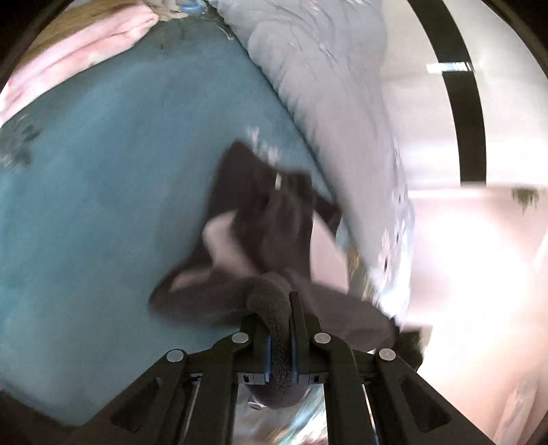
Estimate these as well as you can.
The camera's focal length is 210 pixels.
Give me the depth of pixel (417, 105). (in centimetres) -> 106.6 centimetres
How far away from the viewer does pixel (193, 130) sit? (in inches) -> 9.7 inches
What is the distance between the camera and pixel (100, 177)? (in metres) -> 0.162 metres
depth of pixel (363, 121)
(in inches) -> 24.4 inches
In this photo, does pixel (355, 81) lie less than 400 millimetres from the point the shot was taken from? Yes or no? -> No
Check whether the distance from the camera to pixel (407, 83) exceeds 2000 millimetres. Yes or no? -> No
